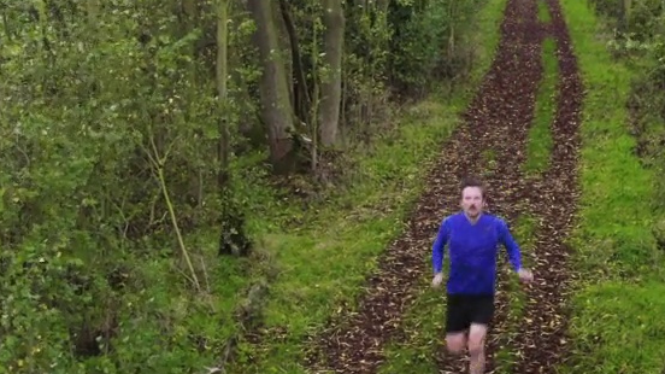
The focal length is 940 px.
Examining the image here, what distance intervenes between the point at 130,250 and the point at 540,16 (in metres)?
30.6

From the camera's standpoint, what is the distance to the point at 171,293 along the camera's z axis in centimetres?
1060

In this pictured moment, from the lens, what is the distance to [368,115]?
732 inches

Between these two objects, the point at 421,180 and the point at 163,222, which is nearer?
the point at 163,222

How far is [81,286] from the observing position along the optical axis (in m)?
8.99

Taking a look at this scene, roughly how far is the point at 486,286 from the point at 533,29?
88.6 ft

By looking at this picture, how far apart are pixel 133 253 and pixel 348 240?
402 cm

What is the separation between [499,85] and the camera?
24.3 m

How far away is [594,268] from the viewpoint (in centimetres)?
1158

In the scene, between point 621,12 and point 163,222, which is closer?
point 163,222

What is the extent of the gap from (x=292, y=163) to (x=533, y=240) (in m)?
4.52

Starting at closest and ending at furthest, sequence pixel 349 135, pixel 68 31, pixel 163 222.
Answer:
pixel 68 31 < pixel 163 222 < pixel 349 135

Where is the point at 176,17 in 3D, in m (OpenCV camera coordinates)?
(-2.01, -2.19, 12.56)

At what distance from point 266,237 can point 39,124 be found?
6054 mm

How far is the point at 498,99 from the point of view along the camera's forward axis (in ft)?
74.3

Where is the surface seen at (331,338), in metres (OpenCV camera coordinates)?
(0.00, 1.62, 10.06)

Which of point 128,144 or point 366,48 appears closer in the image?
point 128,144

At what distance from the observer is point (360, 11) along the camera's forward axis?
61.4ft

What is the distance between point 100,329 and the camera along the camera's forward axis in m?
9.33

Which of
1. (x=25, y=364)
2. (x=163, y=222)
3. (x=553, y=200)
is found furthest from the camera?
(x=553, y=200)

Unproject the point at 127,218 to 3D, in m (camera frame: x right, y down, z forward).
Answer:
(-2.07, 0.33, 9.74)

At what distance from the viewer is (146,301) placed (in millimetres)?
9330

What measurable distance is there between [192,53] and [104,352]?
15.1 ft
